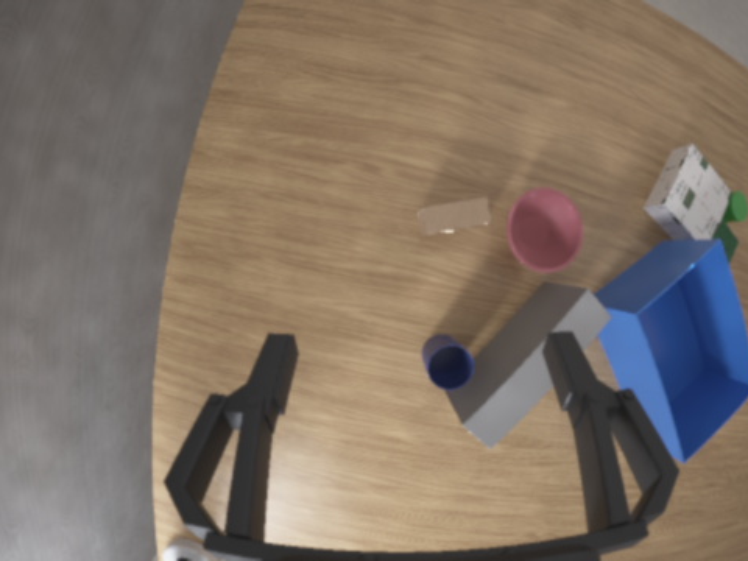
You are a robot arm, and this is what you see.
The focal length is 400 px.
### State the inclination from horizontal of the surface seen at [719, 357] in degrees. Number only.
90

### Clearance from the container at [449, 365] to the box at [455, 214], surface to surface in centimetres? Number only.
10.5

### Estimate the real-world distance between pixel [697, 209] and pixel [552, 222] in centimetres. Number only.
20.4

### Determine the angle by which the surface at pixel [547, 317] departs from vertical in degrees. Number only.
0

